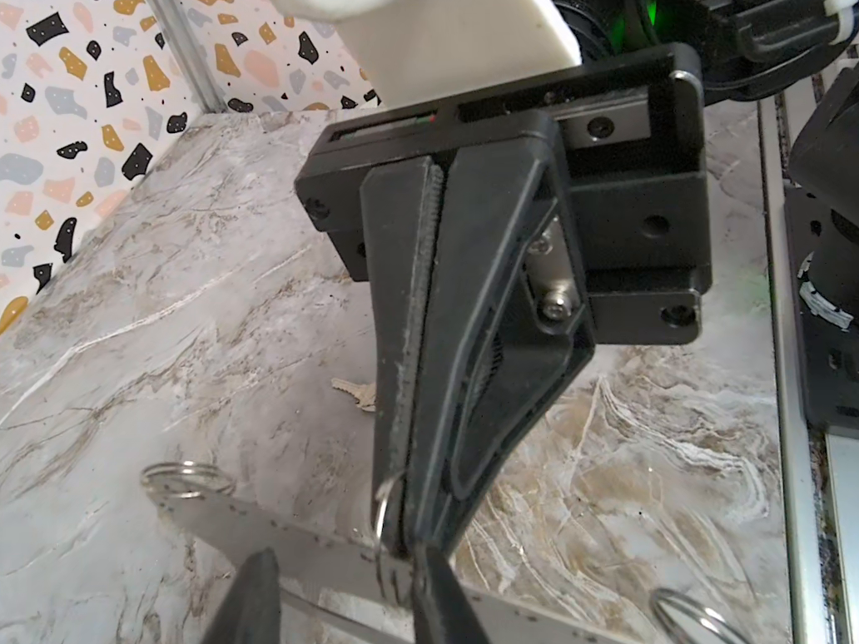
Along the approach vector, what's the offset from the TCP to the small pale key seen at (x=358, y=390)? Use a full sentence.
The small pale key seen at (x=358, y=390) lies ahead of the gripper tips, along the gripper axis, by 28.7cm.
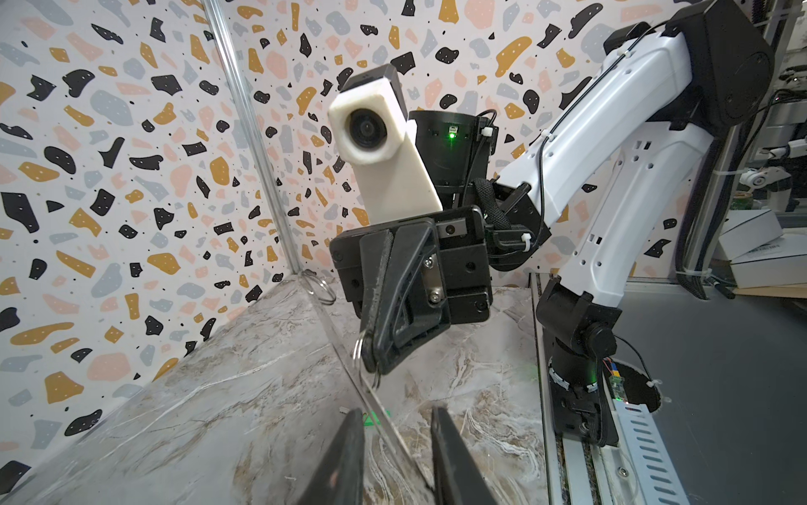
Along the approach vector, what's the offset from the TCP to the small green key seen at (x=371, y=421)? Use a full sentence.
The small green key seen at (x=371, y=421) lies ahead of the gripper tips, along the gripper axis, by 21.4cm.
